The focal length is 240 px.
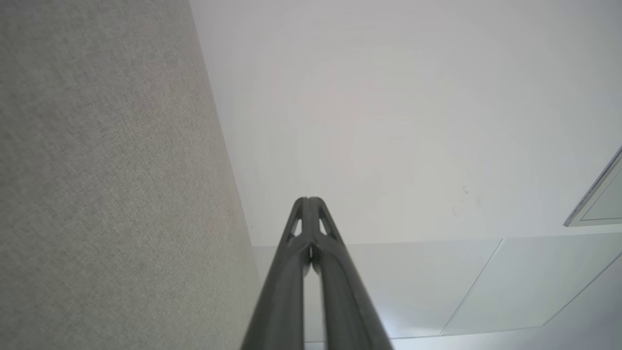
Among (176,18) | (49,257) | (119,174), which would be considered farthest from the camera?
(176,18)

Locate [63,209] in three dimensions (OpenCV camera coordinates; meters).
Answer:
(-0.135, 0.024, 0.125)

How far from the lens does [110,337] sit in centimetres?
15.0

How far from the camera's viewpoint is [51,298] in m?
0.117

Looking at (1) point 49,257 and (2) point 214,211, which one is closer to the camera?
(1) point 49,257

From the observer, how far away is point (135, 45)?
18.2 cm

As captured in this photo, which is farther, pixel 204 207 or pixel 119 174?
pixel 204 207

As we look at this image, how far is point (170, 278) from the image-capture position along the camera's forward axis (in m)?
0.211

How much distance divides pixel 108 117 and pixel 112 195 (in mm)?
53

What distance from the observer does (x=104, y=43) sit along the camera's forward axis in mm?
152

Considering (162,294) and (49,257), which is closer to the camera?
(49,257)

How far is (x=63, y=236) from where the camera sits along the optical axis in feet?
0.408

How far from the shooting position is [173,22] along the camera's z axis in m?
0.237

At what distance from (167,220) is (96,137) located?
9.4 centimetres

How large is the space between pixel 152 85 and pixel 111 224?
4.63 inches

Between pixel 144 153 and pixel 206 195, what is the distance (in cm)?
11.2

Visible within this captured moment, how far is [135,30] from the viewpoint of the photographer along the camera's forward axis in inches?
7.16

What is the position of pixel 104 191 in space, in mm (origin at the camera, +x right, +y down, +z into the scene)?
(-132, 16, 150)

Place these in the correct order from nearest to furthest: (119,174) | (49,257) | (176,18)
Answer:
(49,257) < (119,174) < (176,18)

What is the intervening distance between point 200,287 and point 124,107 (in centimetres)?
20.5

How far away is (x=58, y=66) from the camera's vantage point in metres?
0.122

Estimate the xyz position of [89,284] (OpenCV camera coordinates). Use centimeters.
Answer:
(-13.3, 7.3, 13.8)

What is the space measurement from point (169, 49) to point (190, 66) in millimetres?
40
